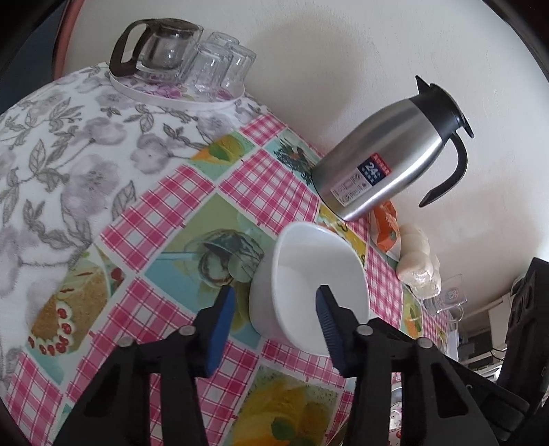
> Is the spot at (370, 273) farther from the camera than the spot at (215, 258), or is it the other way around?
the spot at (370, 273)
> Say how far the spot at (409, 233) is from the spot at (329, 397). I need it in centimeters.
about 35.8 centimeters
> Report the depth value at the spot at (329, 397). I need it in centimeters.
about 16.5 centimeters
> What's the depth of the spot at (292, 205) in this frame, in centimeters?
about 27.7 centimeters
